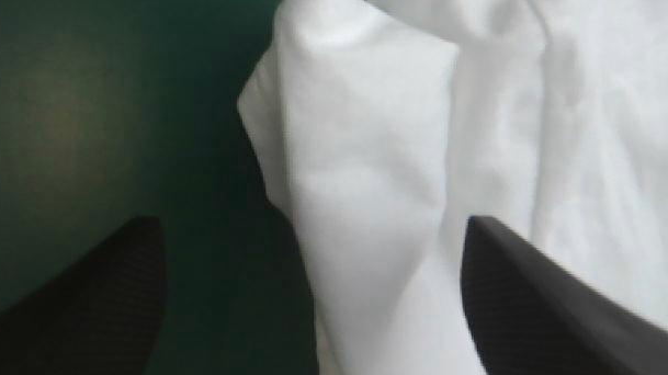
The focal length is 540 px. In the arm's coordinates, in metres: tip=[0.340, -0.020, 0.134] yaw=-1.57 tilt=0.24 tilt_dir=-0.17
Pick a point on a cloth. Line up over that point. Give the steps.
Cloth: at (490, 87)
Going straight down, the gripper lands at: (310, 191)
Error right in the image ≈ 0.053 m
Error up in the image ≈ 0.032 m
Image right, in the arm's axes = (cos(yaw), sin(yaw)) = (cos(-1.57), sin(-1.57)) = (0.001, -1.000)
Image up, in the arm's axes = (-sin(yaw), cos(yaw)) = (1.000, 0.001)
Move = error right × image right + error up × image up = 0.053 × (0.001, -1.000) + 0.032 × (1.000, 0.001) = (0.032, -0.053) m
Goal = tip + move = (0.340, -0.020) + (0.032, -0.053) = (0.372, -0.073) m
Length of the move = √(0.032² + (-0.053)²) = 0.062 m
Lined up to begin with (within 0.02 m)? 0.062 ≥ 0.02, so no
